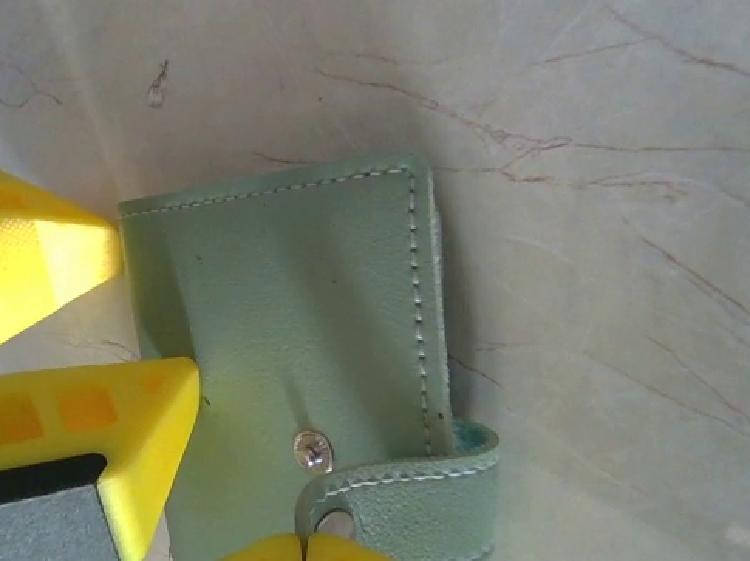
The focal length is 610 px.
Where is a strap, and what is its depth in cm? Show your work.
Location: (422, 512)
Edges: (307, 486), (495, 500)
Apparent size = √((495 − 307)² + (500 − 486)²) = 189 px
Physical size ≈ 3.3 cm
Depth = focal length × physical size ÷ apparent size = 610 × 3.3 ÷ 189 = 10.7 cm
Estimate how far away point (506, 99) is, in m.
0.098
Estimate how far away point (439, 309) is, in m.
0.098
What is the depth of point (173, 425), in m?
0.116
